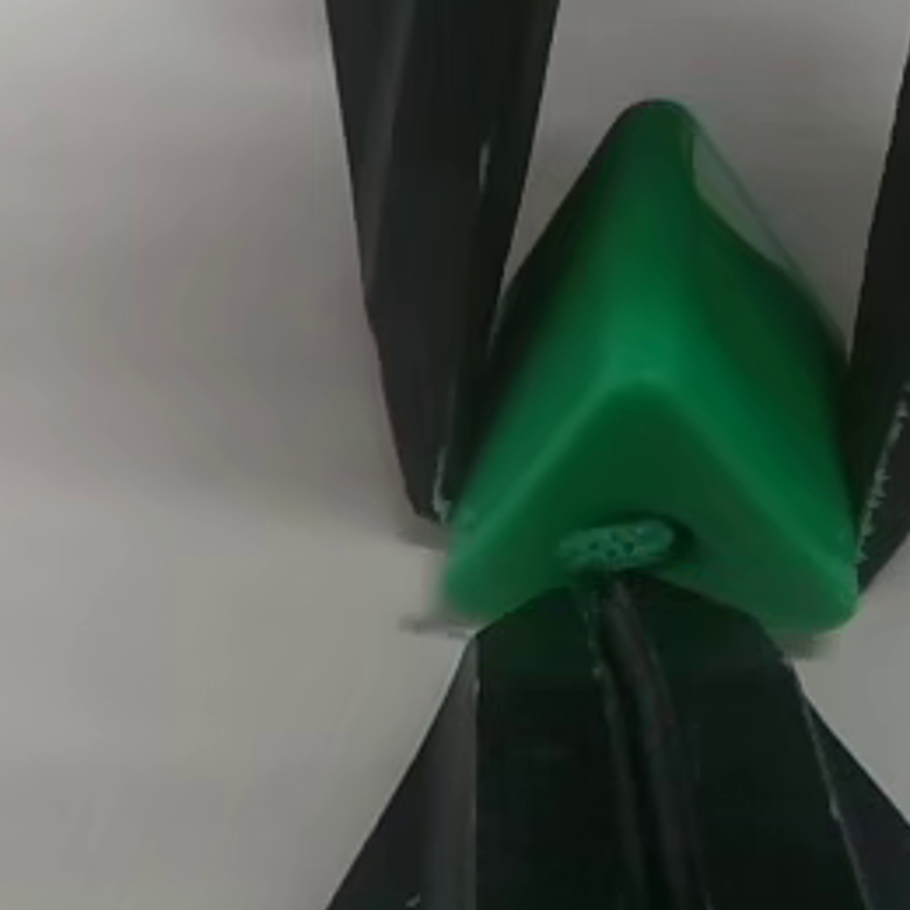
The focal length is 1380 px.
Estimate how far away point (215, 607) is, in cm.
10.2
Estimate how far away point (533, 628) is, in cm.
8.2
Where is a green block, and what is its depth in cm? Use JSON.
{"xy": [666, 362], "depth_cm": 8.9}
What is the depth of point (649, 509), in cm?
9.3
